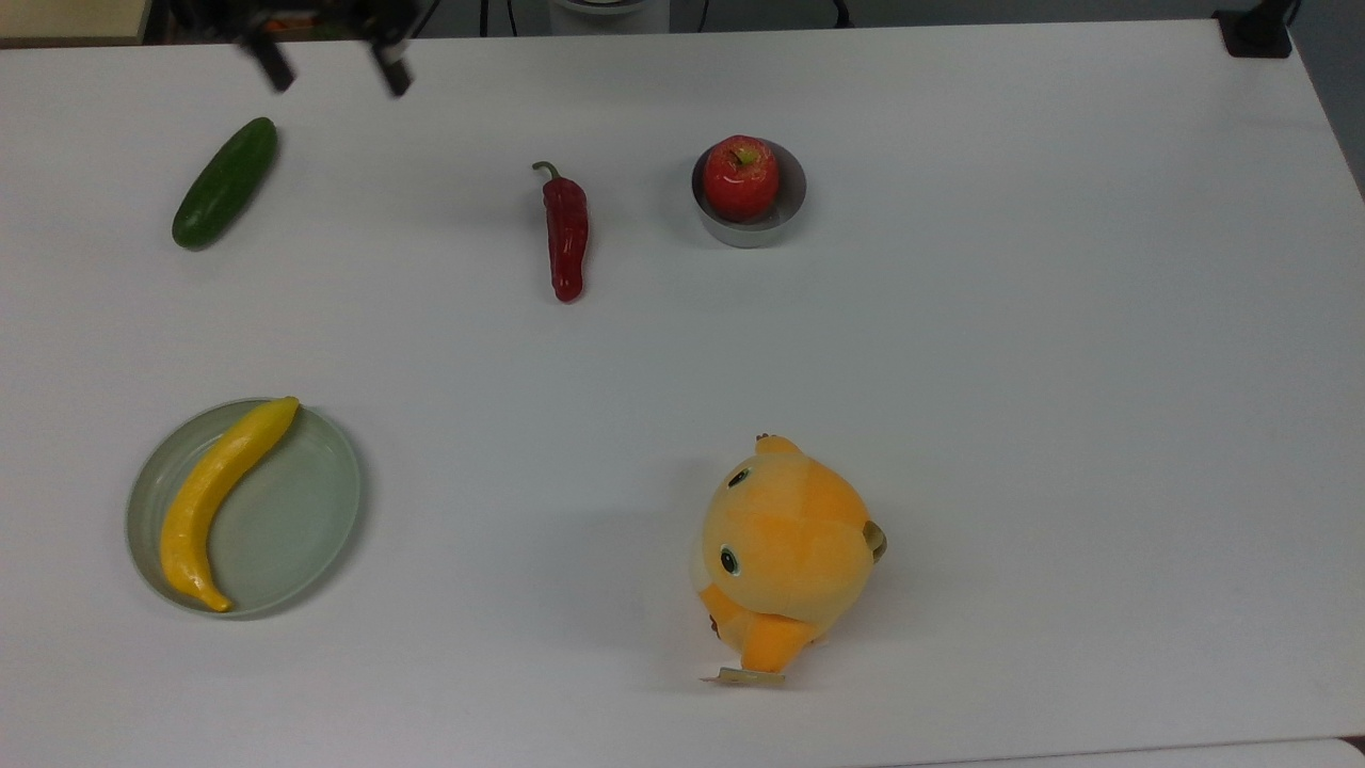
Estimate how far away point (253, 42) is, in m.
0.62
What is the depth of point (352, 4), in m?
0.57
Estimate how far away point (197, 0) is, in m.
0.60
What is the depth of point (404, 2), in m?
0.58
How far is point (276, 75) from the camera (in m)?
0.64
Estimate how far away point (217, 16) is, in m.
0.61
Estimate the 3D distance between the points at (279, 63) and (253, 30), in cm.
3.2
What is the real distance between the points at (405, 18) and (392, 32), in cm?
1.2
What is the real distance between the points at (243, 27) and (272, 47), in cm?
2.7
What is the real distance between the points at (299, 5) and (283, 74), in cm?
7.6
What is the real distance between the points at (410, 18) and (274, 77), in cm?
12.3
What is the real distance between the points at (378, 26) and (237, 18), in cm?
9.7
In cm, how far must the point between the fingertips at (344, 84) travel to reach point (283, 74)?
4.4
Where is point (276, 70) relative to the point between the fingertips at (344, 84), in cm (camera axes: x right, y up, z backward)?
-4.5, 0.9, 0.2
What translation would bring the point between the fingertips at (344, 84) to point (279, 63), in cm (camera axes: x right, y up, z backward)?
-4.4, 1.4, 0.0
